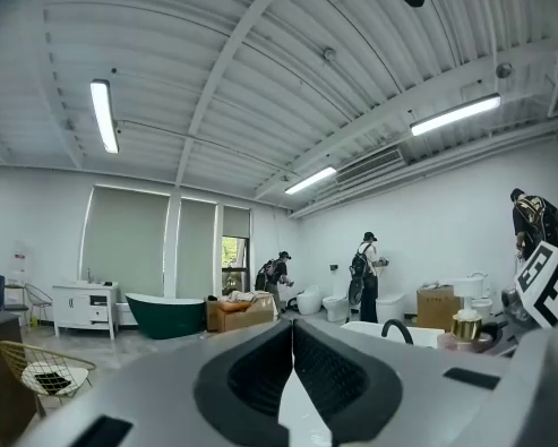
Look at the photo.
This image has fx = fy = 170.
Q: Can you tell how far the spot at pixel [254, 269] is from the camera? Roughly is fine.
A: 3.6 metres
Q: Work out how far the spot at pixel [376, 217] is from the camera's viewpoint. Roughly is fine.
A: 3.0 metres
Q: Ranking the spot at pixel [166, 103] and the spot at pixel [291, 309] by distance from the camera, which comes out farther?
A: The spot at pixel [291, 309]
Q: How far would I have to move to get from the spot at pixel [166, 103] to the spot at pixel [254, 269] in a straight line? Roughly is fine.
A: 3.3 metres
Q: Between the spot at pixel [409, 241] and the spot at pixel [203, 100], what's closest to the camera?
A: The spot at pixel [203, 100]
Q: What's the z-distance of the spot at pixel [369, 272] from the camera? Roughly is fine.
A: 2.4 metres
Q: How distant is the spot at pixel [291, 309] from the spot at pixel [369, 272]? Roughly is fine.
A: 2.2 metres
